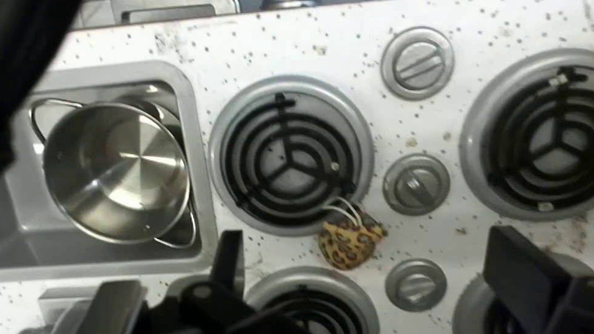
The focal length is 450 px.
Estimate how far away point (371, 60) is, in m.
0.337
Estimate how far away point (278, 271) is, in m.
0.408
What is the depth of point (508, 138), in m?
0.334
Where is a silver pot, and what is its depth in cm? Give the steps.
Position in the image: (115, 166)
Endpoints: (44, 170), (189, 176)
Apparent size = sqrt((189 - 44)**2 + (176 - 170)**2) = 145 px
Actual size ~ 13.4 cm
Depth = focal length * actual size / apparent size = 450 * 13.4 / 145 = 41.6 cm
